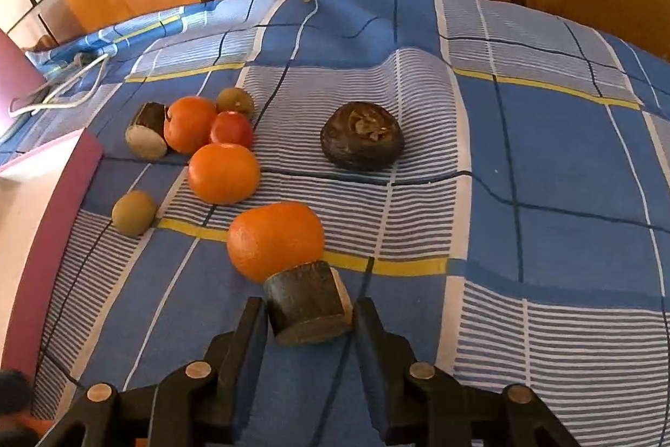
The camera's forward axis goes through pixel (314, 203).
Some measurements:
Identify the dark cut chunk and give its position relative to the camera as x, y, z in millimetres, using the axes x right, y down, z forward. -> [0, 30, 111]
